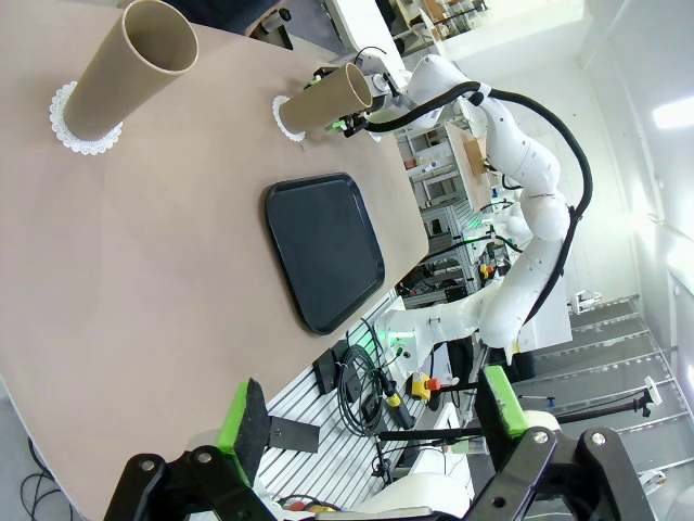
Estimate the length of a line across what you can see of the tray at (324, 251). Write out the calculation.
Real span ≈ 26.7 cm
Opposite edges: (302, 179), (350, 315)
Span in pixels = √((350 - 302)² + (315 - 179)²) = 144 px
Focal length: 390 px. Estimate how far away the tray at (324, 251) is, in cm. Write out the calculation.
Distance = focal length · real span / span in pixels = 390 · 26.7 / 144 = 72.3 cm
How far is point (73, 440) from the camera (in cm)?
28.2
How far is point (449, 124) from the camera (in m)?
2.30
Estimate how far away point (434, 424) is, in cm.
121.7
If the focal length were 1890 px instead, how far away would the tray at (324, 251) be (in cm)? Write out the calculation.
Distance = focal length · real span / span in pixels = 1890 · 26.7 / 144 = 350.4 cm
